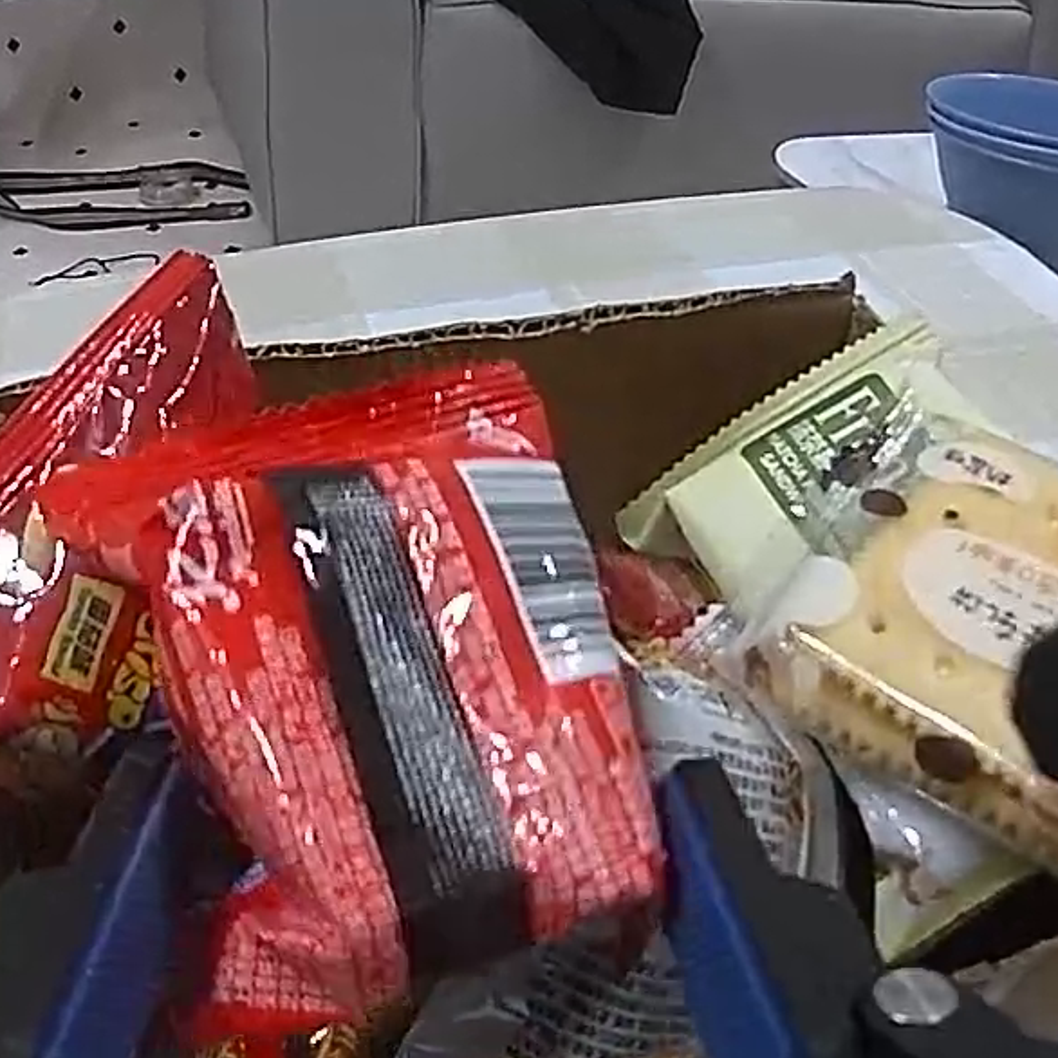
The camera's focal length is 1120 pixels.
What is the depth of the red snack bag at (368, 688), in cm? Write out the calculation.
True span: about 4.5 cm
Opposite edges: (191, 750), (602, 608)
Apparent span = sqrt((602 - 191)^2 + (750 - 608)^2) = 435 px
Distance from the camera = focal length * true span / apparent span = 1120 * 4.5 / 435 = 11.6 cm
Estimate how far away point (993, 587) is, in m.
0.18
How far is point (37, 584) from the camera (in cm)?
13.9
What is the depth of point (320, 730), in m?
0.11
